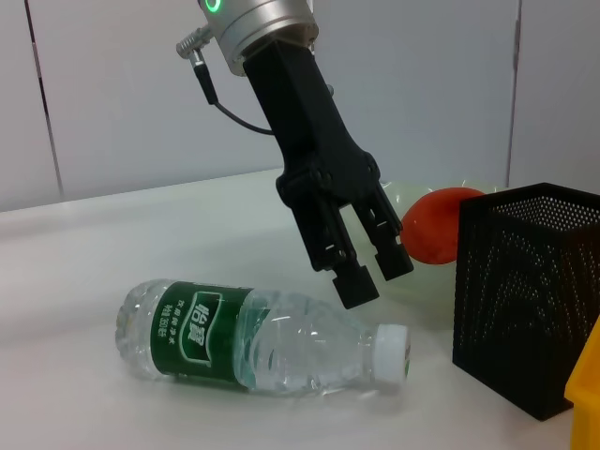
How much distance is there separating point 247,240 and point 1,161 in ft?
1.310

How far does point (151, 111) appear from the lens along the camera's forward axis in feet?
2.752

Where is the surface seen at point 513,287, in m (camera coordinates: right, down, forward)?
(0.112, 0.033, 0.309)

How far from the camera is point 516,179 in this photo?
2.006 feet

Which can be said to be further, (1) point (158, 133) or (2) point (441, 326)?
(1) point (158, 133)

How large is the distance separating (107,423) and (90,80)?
1.948 feet

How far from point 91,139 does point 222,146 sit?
19.2 cm

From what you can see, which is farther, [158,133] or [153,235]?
[158,133]

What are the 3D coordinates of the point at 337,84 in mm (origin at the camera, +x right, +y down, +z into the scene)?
(48, -216, 868)

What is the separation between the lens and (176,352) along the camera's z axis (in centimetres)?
33.3

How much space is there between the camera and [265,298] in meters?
0.338

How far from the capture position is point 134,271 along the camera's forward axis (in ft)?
1.781

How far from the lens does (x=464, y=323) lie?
35.0 centimetres

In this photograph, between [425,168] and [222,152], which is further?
[222,152]

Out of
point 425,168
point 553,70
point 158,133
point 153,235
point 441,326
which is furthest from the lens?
point 158,133

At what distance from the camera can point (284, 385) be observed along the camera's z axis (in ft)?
1.071

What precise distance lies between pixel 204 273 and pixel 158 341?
0.649 feet

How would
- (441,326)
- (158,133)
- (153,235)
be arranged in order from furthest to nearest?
1. (158,133)
2. (153,235)
3. (441,326)

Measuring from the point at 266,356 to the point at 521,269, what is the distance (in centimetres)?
14.6

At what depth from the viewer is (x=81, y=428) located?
0.323m

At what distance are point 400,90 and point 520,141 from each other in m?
0.200

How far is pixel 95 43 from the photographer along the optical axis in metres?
0.782

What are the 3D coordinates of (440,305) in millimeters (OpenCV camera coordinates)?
(105, 62, 449)
